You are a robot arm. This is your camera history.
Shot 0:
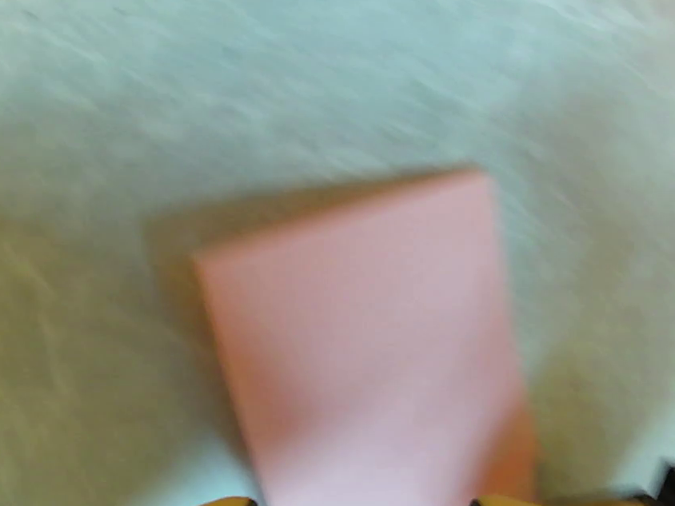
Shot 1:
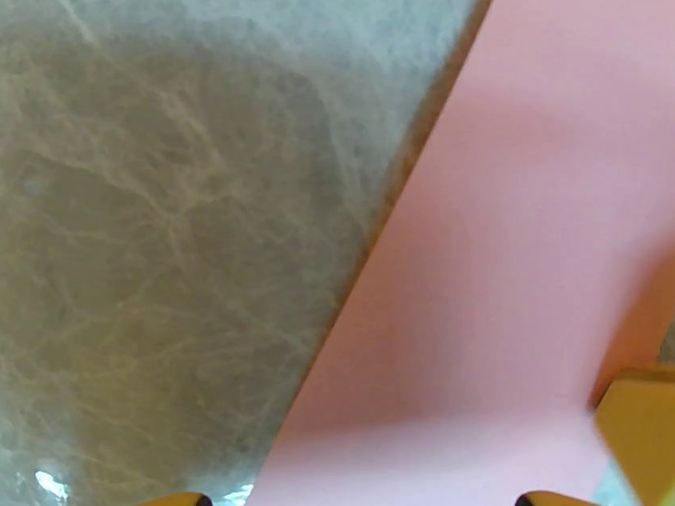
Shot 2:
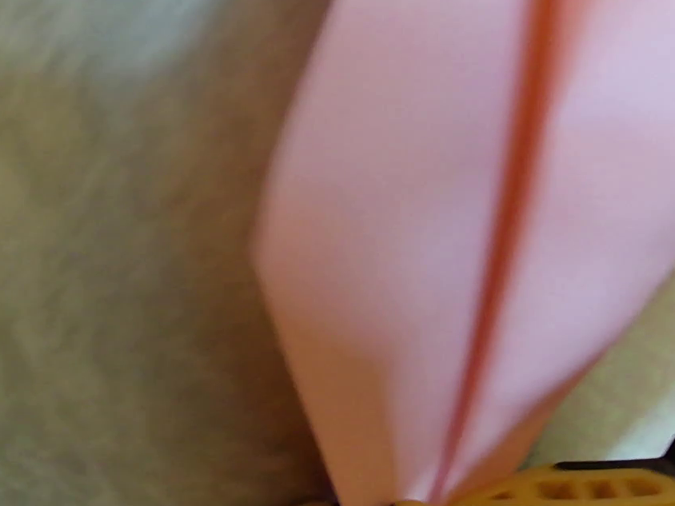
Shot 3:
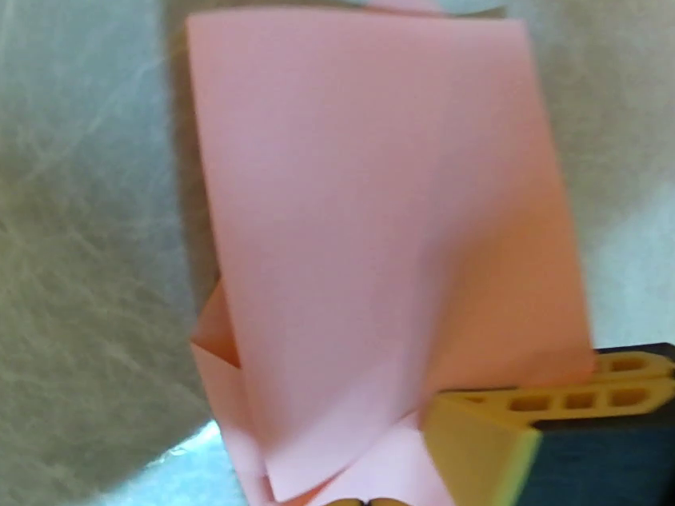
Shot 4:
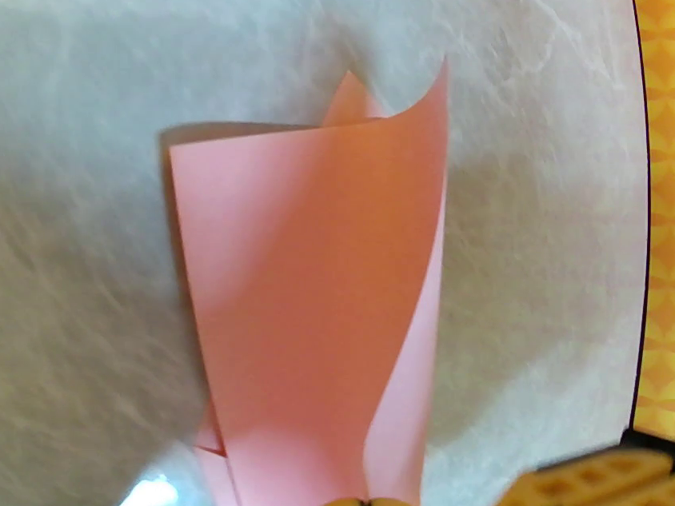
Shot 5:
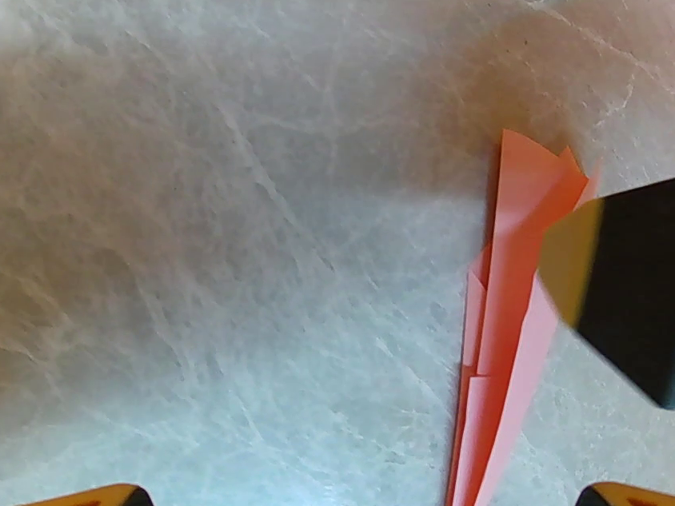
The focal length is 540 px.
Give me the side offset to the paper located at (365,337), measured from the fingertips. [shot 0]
right by 1.2 cm
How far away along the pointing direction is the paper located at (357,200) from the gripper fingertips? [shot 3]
4.8 cm
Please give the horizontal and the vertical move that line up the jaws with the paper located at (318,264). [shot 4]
right by 0.0 cm; up by 2.2 cm
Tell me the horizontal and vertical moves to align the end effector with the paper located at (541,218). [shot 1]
right by 5.2 cm; up by 3.4 cm
